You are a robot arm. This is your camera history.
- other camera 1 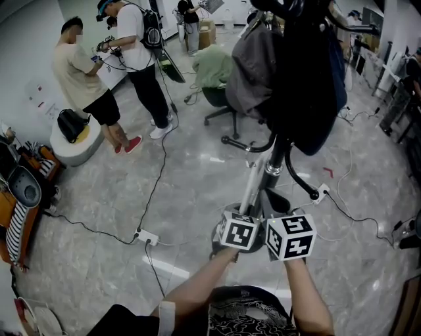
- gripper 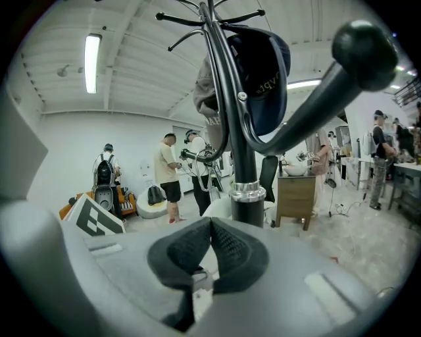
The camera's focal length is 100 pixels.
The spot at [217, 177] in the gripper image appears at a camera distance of 1.59 meters.
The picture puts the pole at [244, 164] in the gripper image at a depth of 0.13 meters.
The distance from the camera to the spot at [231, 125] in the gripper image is 0.13 meters.
